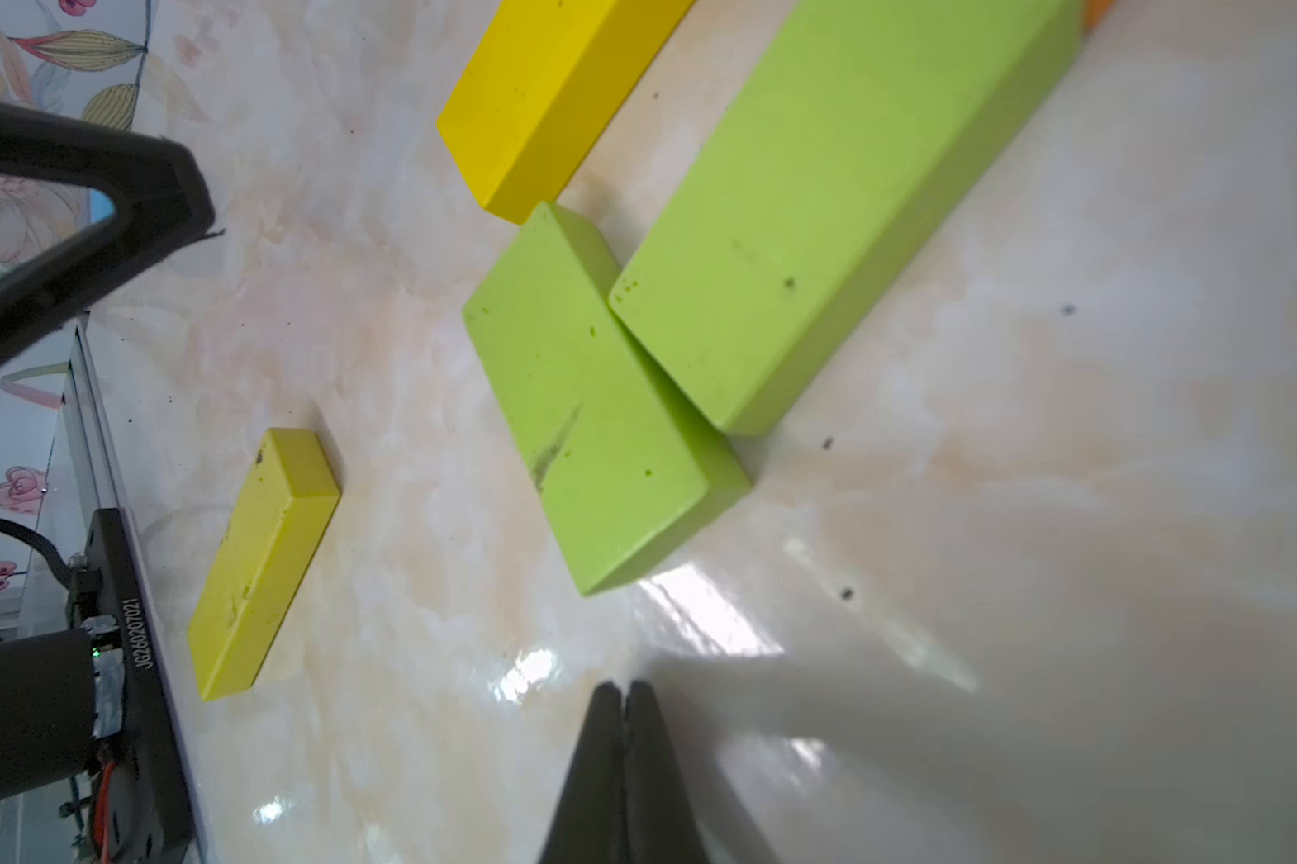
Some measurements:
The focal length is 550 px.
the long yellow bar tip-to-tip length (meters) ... 0.09
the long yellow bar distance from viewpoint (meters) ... 0.17
